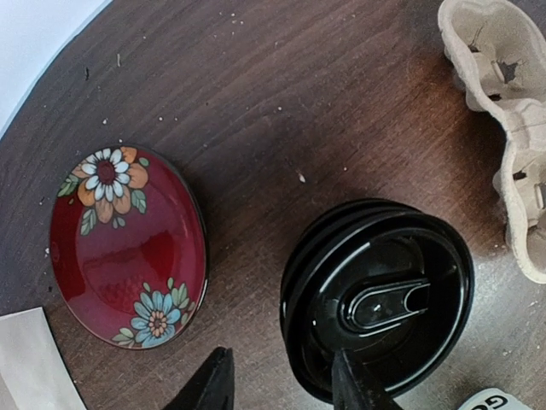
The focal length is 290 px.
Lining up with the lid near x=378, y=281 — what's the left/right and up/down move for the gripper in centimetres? Right 4.1 centimetres, up 1.2 centimetres
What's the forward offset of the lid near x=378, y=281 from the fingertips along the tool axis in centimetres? 3.1 centimetres
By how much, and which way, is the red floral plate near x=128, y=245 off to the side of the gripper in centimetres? Left 11.9 centimetres
